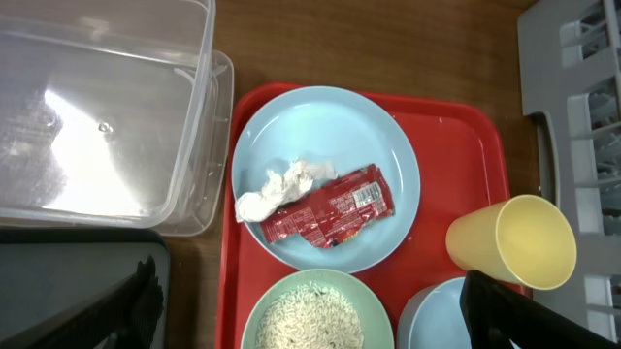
> the surface at 320,200 vs the surface at 369,89, which is further away
surface at 369,89
> Is the surface at 273,269 more than 20 cm from where the picture was taken?
Yes
> Find the distance between the surface at 320,200 and the surface at 70,180. Answer in cm. Digits only.
22.2
